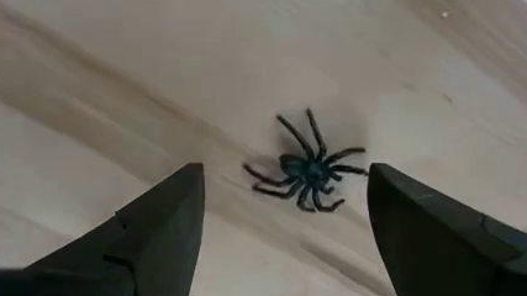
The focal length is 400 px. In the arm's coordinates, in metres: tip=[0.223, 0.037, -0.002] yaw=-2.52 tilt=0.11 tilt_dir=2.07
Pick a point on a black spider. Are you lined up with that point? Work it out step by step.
Black spider: at (307, 170)
Going straight down, the gripper lands at: (296, 177)
Error right in the image ≈ 0.003 m
Error up in the image ≈ 0.003 m
Image right, in the arm's axes = (cos(yaw), sin(yaw)) = (cos(-2.52), sin(-2.52)) = (-0.813, -0.582)
Image up, in the arm's axes = (-sin(yaw), cos(yaw)) = (0.582, -0.813)
Move = error right × image right + error up × image up = 0.003 × (-0.813, -0.582) + 0.003 × (0.582, -0.813) = (-0.001, -0.004) m
Goal = tip + move = (0.223, 0.037) + (-0.001, -0.004) = (0.222, 0.033) m
Length of the move = √((-0.001)² + (-0.004)²) = 0.004 m
Lined up (within 0.02 m)? 0.004 < 0.02, so yes
